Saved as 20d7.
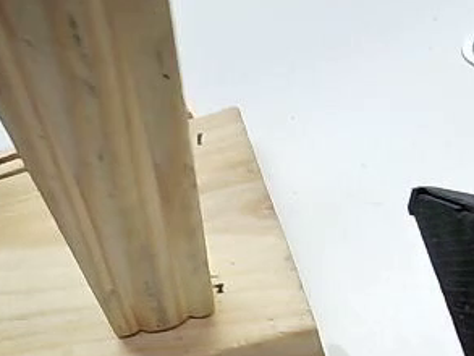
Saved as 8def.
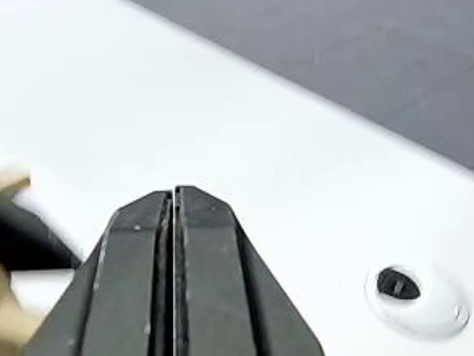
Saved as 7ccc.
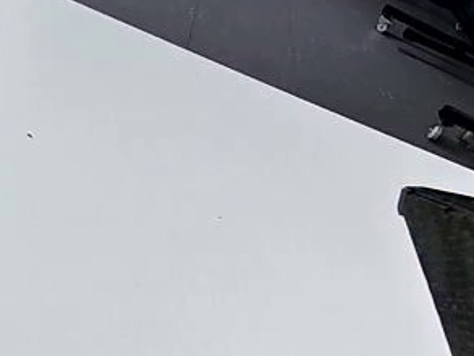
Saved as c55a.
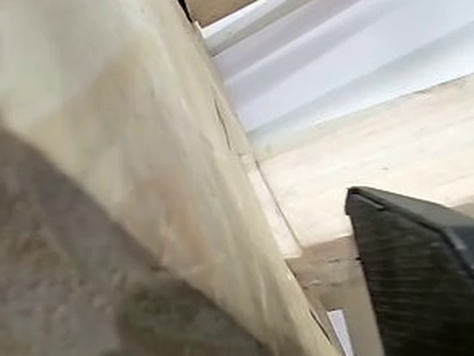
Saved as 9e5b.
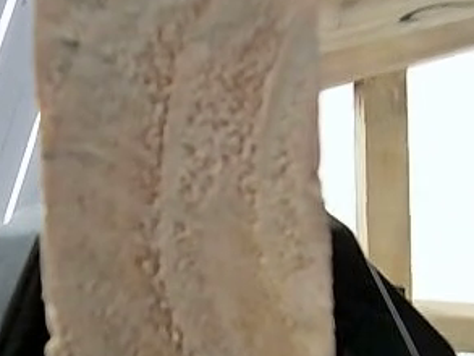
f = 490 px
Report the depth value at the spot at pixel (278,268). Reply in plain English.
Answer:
Depth: 0.059 meters.
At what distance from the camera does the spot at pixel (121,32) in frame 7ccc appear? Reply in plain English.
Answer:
It's about 0.281 meters away.
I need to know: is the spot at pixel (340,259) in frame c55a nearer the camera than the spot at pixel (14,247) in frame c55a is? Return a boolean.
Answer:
false
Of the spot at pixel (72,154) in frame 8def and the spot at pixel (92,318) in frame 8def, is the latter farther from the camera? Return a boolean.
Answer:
false
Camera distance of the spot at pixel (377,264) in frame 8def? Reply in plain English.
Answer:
Somewhere near 0.336 meters.
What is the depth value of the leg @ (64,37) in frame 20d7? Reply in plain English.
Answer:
I'd estimate 0.082 meters.
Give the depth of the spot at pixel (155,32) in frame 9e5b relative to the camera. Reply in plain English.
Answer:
0.058 meters from the camera.
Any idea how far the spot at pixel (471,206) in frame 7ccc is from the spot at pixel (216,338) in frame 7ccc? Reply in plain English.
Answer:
The distance is about 0.106 meters.
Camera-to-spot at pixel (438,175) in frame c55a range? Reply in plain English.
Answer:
About 0.109 meters.
